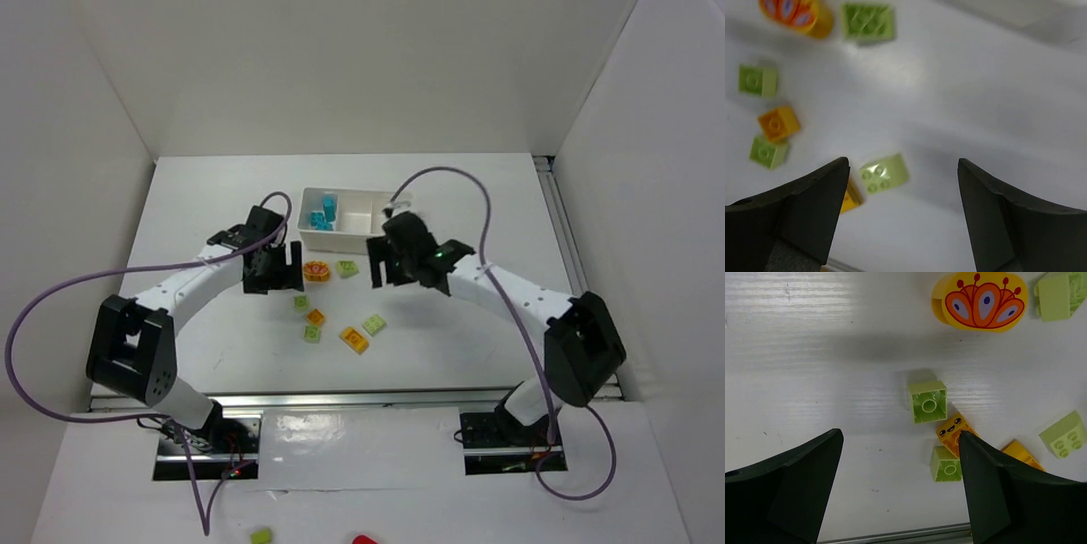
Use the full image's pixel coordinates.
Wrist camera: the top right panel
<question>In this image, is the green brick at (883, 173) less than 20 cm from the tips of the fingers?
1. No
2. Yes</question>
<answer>2. Yes</answer>
